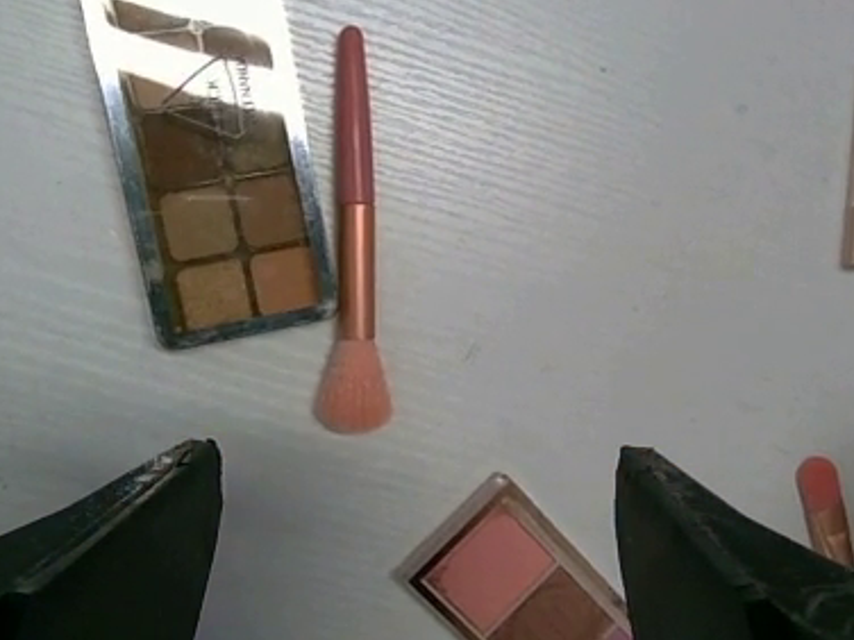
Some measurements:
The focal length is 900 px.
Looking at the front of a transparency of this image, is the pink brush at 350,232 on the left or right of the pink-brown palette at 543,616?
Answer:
left
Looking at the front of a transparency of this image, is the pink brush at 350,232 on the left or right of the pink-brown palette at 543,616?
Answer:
left
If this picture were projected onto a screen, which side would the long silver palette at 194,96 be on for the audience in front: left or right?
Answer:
left
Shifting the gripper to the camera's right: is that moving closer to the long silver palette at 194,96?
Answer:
no
